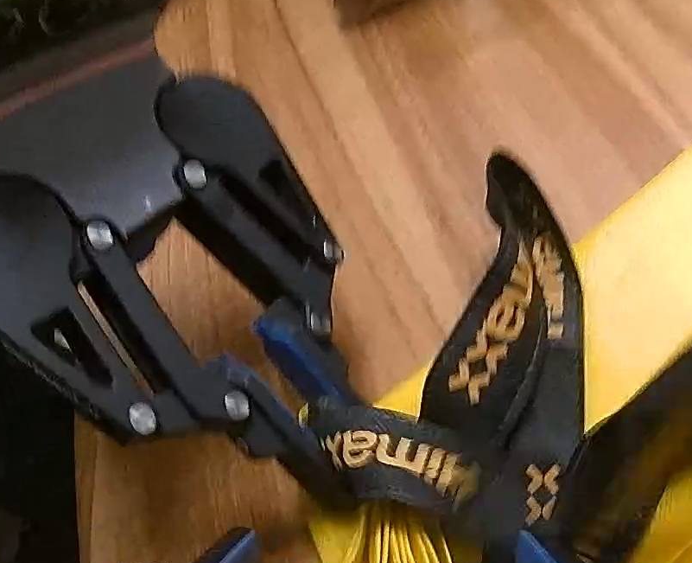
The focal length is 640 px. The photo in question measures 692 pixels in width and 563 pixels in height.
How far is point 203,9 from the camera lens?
553mm

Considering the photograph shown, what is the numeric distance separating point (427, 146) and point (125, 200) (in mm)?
182

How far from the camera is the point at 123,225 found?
0.161 metres

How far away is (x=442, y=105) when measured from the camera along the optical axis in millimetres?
326

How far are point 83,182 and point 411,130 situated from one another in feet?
0.650

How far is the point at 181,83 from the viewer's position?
7.51 inches

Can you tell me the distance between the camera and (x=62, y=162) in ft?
0.524

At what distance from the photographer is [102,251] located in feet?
0.510

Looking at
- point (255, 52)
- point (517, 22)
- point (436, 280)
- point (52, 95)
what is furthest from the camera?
point (255, 52)

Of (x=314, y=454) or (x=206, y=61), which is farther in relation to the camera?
(x=206, y=61)

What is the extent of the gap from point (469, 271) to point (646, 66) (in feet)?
0.477

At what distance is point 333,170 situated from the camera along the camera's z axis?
332 millimetres

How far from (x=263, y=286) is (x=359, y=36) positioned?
0.880 feet

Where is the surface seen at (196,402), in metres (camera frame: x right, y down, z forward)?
(-0.037, 0.029, 0.156)

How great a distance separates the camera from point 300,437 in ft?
0.571

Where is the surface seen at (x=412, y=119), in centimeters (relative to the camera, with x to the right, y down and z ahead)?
(3.4, -8.5, 32.9)

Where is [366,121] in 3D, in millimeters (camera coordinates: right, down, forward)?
(10, -87, 344)

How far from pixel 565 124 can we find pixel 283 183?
0.155 metres

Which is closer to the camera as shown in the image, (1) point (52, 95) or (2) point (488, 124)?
(1) point (52, 95)

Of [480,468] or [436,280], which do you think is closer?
[480,468]

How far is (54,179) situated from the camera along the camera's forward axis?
157mm

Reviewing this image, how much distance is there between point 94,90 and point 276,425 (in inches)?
4.29

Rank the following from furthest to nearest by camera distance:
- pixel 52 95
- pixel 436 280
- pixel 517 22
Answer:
1. pixel 517 22
2. pixel 436 280
3. pixel 52 95
